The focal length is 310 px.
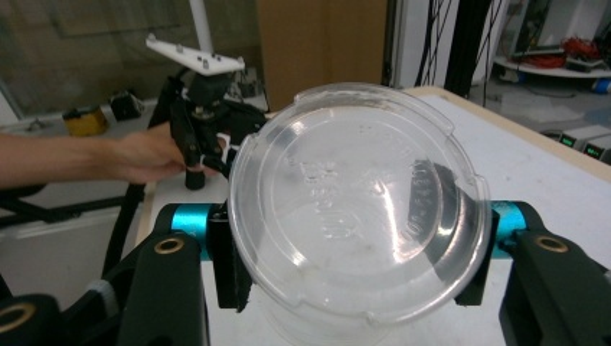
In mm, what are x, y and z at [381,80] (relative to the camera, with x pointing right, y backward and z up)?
(492, -2028, 600)

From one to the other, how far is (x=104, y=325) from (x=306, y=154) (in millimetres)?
57

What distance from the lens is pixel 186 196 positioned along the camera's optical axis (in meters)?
0.392

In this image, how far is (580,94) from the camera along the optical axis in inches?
88.87

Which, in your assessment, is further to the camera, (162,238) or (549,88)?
(549,88)

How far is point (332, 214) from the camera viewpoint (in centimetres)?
7.9

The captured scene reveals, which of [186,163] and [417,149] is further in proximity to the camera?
[186,163]

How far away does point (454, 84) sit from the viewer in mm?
1368

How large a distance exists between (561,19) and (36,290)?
375.9 centimetres

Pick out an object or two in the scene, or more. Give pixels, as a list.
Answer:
- clear cup [356,216]

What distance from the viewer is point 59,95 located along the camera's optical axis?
231.0cm

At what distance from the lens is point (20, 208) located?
138.0cm

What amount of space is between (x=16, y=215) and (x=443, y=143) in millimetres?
2014

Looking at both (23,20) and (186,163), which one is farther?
(23,20)

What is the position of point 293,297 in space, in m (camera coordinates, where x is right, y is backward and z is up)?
(-0.003, -0.071, -0.029)

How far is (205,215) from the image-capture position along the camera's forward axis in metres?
0.085

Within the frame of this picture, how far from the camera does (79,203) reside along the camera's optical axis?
1579 mm

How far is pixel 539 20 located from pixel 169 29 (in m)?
2.984
